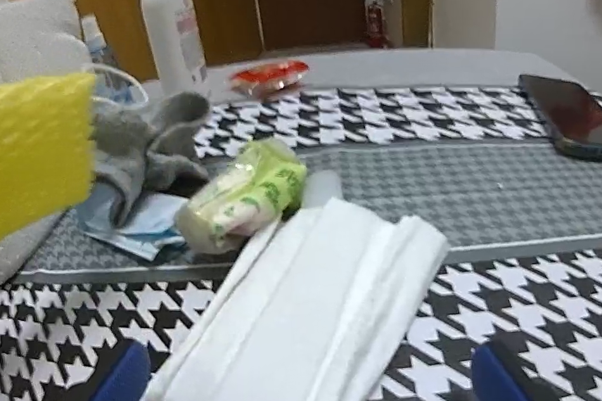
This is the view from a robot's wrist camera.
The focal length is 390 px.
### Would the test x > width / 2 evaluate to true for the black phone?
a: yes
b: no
a: yes

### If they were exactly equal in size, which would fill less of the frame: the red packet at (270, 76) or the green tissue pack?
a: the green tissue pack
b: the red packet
b: the red packet

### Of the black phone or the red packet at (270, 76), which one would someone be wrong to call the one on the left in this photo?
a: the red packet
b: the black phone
b: the black phone

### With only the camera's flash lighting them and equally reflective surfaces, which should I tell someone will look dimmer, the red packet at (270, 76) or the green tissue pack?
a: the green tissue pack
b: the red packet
b: the red packet

